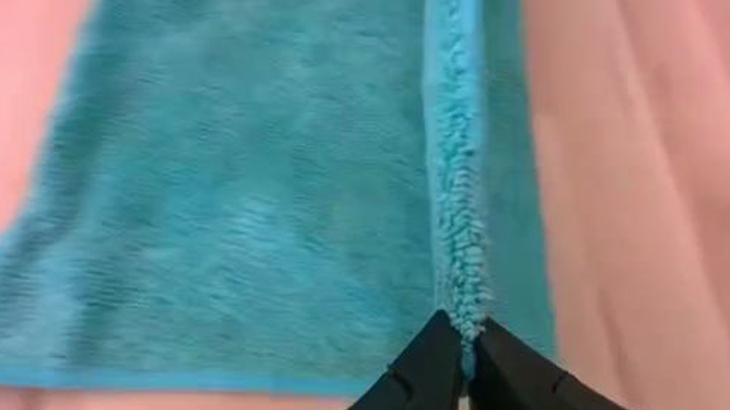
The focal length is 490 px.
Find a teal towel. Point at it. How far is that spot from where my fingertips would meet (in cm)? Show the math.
Where the fingertips would meet: at (461, 333), depth ≈ 11.0 cm
Teal towel: at (281, 201), depth ≈ 17.7 cm
Forward = object depth − fingertip depth = 17.7 − 11.0 = 6.7 cm
Right of the fingertips ≈ -5.9 cm
Down from the fingertips ≈ -3.6 cm
Total distance = √(forward² + right² + down²) = √(6.7² + (-5.9)² + (-3.6)²) = 9.6 cm
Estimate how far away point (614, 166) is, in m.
0.201
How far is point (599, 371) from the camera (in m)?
0.170
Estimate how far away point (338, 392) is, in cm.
15.7
